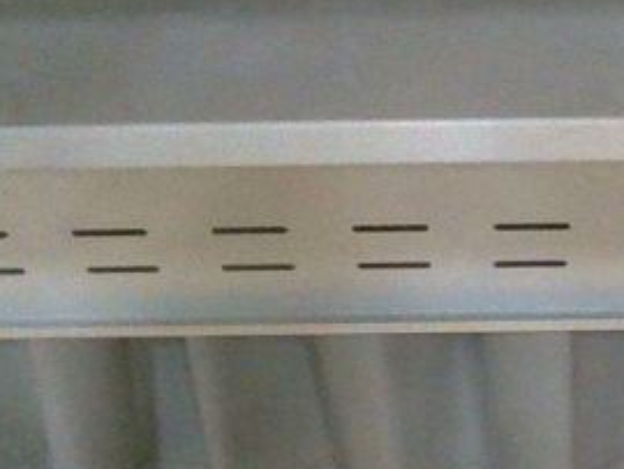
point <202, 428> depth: 0.808m
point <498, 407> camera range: 0.715m
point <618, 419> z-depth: 0.746m
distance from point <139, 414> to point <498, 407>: 0.304m
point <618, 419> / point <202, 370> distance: 0.347m
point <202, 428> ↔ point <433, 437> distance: 0.202m
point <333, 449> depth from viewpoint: 0.791m
